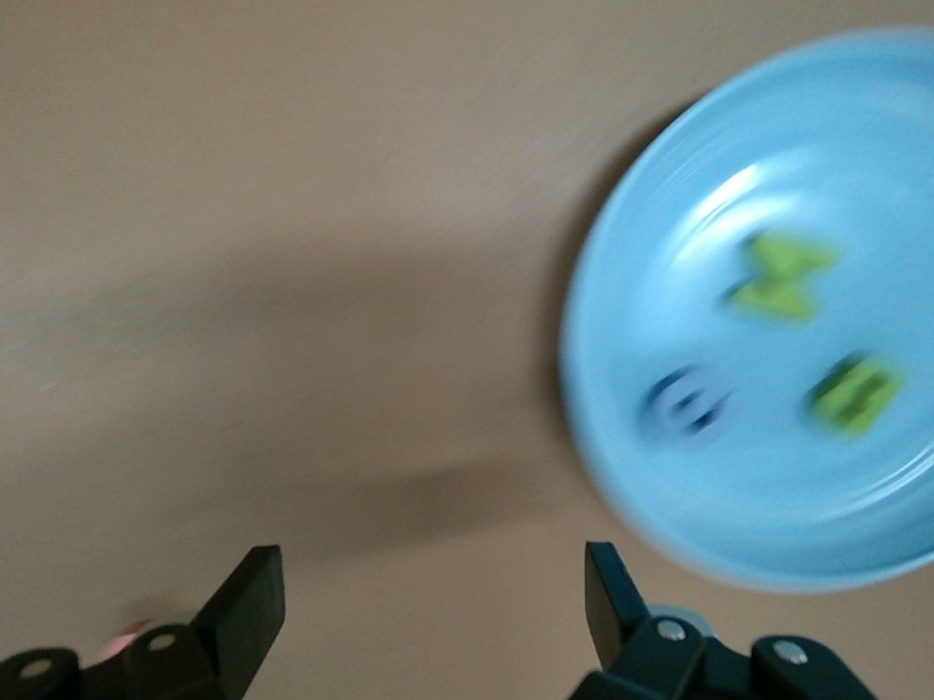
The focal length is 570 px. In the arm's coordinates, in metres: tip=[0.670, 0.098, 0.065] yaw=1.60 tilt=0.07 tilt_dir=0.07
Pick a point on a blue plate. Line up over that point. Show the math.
Blue plate: pixel (753, 429)
Spot straight below the gripper: (442, 466)
Gap right in the picture: about 0.125 m
Gap up in the picture: about 0.015 m
Picture right, in the arm's axes = (cos(yaw), sin(yaw)) = (cos(1.60), sin(1.60)) = (-0.029, 1.000)
Picture up, in the arm's axes = (-sin(yaw), cos(yaw)) = (-1.000, -0.029)
Move = gap right * picture right + gap up * picture up = 0.125 * (-0.029, 1.000) + 0.015 * (-1.000, -0.029) = (-0.019, 0.125) m
New position = tip + move = (0.670, 0.098) + (-0.019, 0.125) = (0.651, 0.223) m
Length of the move = sqrt((-0.019)^2 + 0.125^2) = 0.126 m
Lined up before the move (within 0.02 m)? 0.126 >= 0.02, so no
